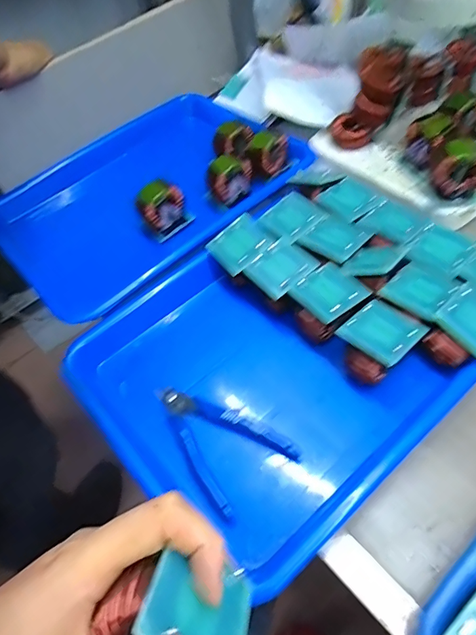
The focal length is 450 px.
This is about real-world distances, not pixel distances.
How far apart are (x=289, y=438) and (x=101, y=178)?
0.44 meters

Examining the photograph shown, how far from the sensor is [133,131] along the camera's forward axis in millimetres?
604

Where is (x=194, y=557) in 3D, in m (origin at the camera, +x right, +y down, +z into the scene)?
(-0.016, 0.088, 0.166)

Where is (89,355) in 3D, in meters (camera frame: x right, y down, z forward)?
(-0.129, 0.033, 0.391)

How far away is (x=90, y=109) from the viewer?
0.60 meters

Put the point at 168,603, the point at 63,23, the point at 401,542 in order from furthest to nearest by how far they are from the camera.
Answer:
the point at 63,23, the point at 401,542, the point at 168,603

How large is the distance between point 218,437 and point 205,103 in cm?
48.9

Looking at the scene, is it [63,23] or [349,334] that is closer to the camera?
[349,334]

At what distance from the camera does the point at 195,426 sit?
35.1 cm

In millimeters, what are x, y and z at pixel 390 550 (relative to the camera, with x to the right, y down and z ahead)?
(97, 148, 287)

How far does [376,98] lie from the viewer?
46.7cm

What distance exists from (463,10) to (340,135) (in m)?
0.16

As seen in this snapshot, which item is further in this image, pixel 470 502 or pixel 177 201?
pixel 177 201

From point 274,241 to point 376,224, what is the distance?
9.0cm

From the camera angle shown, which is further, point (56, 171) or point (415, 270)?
point (56, 171)

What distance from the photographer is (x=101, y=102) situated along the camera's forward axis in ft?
2.00

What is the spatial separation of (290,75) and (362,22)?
0.381 feet

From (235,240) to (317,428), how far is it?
0.18 m

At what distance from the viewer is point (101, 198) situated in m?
0.61

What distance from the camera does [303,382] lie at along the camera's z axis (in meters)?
0.37

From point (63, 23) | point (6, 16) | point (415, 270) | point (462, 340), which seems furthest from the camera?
point (63, 23)

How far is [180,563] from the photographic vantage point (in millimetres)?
167

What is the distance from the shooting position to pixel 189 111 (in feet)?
2.06
